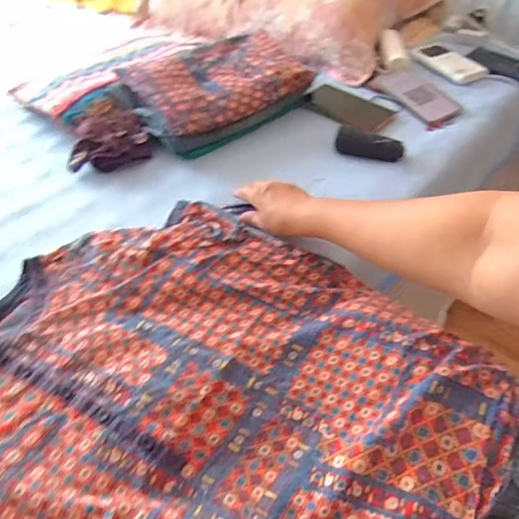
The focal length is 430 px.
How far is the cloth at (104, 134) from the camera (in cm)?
74.4
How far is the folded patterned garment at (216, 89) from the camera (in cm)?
77.4
